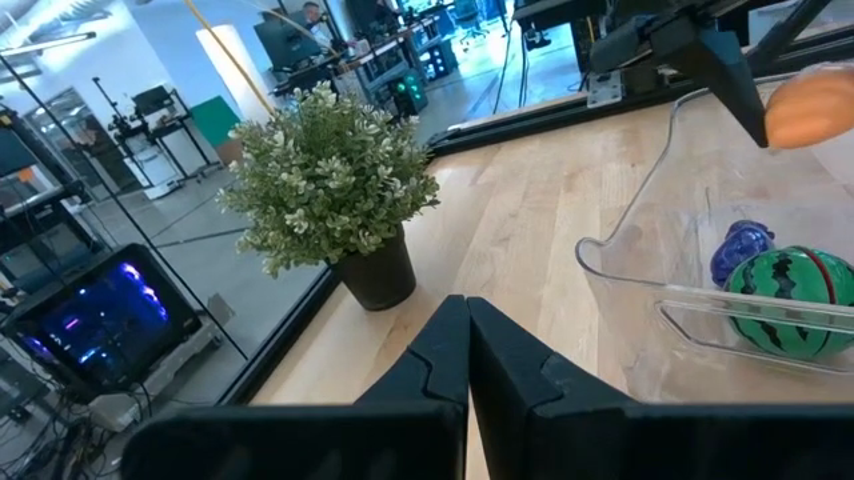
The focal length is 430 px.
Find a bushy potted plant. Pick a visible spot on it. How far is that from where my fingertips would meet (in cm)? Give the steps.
Where the fingertips would meet: at (470, 319), depth: about 11.0 cm
Bushy potted plant: at (327, 187), depth: about 33.8 cm
Forward = object depth - fingertip depth = 33.8 - 11.0 = 22.8 cm
Right of the fingertips: about -9.1 cm
Down from the fingertips: about -6.3 cm
Total distance = sqrt(forward^2 + right^2 + down^2) = sqrt(22.8^2 + (-9.1)^2 + (-6.3)^2) = 25.3 cm
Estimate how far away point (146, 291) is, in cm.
219.4
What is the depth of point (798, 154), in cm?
41.1
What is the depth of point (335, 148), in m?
0.35
